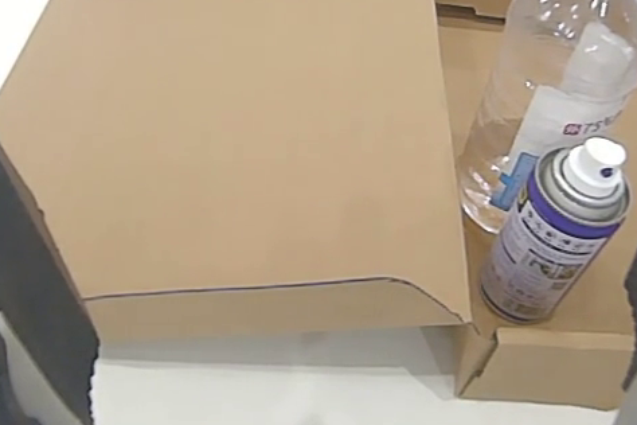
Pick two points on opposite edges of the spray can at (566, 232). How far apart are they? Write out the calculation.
Real size ≈ 3.9 cm
Endpoints: (516, 206), (599, 250)
Apparent size = √((599 − 516)² + (250 − 206)²) = 94 px
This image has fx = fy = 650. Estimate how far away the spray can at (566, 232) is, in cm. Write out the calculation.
Distance = focal length × real size / apparent size = 650 × 3.9 / 94 = 27.0 cm
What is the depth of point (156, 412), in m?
0.285
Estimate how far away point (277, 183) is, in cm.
32.3
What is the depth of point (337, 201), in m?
0.308
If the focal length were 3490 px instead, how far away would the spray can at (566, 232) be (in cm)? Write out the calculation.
Distance = focal length × real size / apparent size = 3490 × 3.9 / 94 = 144.8 cm
